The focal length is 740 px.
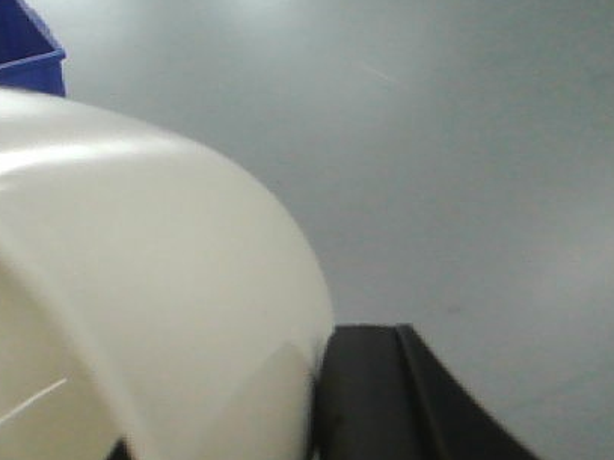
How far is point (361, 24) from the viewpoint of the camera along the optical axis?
6.124ft

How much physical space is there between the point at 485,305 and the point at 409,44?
2.583 feet

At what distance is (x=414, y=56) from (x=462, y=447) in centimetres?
172.9

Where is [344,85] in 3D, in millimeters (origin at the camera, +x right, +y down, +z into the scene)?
(86, -338, 1707)

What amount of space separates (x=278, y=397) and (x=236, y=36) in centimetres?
189.5

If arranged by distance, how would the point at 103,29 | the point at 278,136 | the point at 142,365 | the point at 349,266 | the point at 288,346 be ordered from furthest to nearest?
the point at 103,29
the point at 278,136
the point at 349,266
the point at 288,346
the point at 142,365

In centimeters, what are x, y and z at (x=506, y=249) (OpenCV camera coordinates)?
(34.8, 3.3, 131.8)

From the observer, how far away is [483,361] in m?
1.179

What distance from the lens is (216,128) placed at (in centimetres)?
166.5

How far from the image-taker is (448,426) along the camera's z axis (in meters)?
0.095

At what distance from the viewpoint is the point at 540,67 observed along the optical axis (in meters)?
1.648

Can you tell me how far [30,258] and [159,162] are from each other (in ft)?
0.127

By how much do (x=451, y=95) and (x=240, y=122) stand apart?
1.555 ft

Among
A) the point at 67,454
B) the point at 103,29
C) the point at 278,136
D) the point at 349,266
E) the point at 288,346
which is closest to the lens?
the point at 288,346

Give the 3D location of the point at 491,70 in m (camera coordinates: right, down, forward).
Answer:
(0.413, -0.362, 1.663)

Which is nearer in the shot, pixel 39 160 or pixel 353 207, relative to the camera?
pixel 39 160

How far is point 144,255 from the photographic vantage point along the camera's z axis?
0.097 metres

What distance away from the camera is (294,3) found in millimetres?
1990

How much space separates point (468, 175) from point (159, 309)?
140.2cm

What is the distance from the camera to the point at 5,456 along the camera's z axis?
17.5 cm

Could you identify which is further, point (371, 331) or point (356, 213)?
point (356, 213)

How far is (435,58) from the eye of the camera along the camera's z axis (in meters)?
1.729

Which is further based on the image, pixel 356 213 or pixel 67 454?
pixel 356 213
